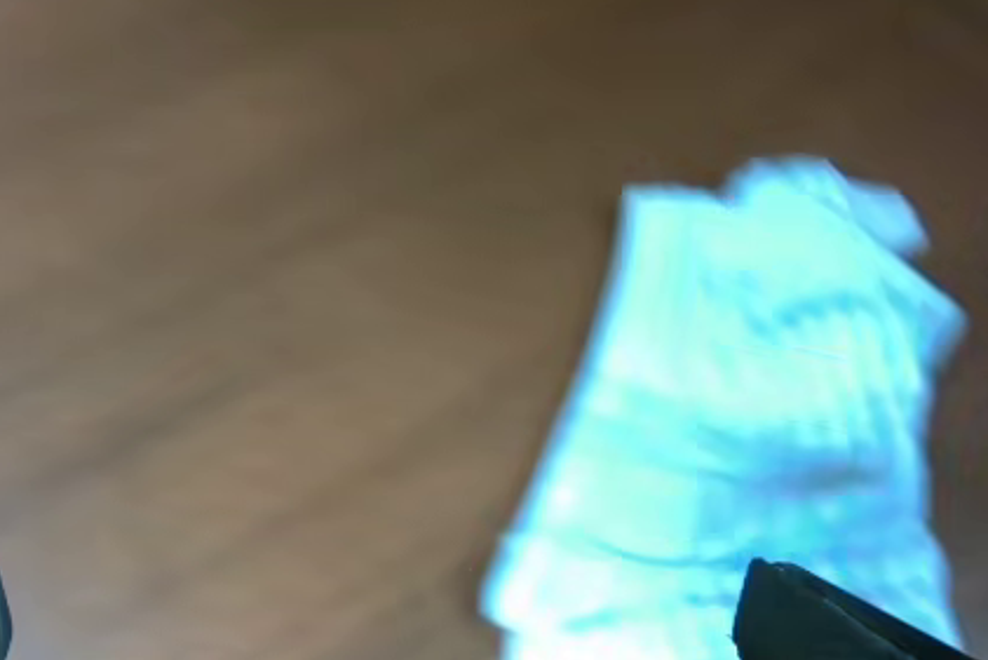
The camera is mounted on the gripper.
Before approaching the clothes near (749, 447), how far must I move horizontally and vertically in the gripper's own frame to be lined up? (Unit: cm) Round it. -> 13 centimeters right, then 9 centimeters down
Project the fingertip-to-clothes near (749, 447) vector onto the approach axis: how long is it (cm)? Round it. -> 17 centimeters
